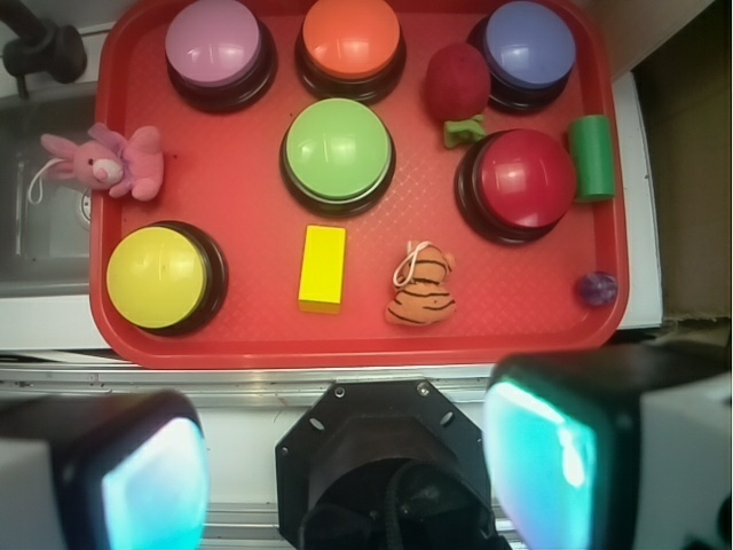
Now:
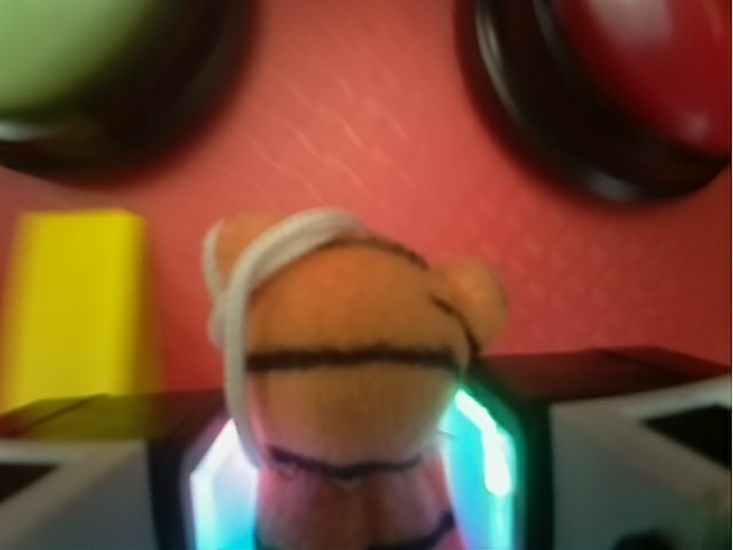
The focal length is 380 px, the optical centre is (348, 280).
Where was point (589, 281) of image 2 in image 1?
[498, 267]
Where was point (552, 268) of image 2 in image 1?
[484, 260]
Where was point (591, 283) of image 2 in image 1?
[499, 268]
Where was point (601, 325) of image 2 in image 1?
[502, 284]
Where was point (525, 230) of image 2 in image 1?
[474, 245]
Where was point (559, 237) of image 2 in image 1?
[487, 249]
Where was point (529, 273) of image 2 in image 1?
[475, 261]
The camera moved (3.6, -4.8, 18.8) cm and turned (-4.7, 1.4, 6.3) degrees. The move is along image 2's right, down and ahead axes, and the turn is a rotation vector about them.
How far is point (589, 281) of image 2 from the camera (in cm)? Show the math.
In image 1: (498, 267)
Lens distortion: too large to triangulate
Depth by eye ≈ 10.9 cm
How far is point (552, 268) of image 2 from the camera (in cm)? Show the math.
In image 1: (484, 260)
Lens distortion: small
Without the rotation = (484, 260) rotated by (4.7, -1.4, -6.3) degrees = (470, 215)
Disparity in x = 470 - 552 = -82 px
Pixels from centre = 470 - 348 = 122 px
Depth = (focal length · move right - pixels from centre · move ahead) / disparity = (380 · 3.6 - 122 · 18.8) / (-82) = (1368 - 2293.6) / (-82) = -925.6 / (-82) = 11.3 cm
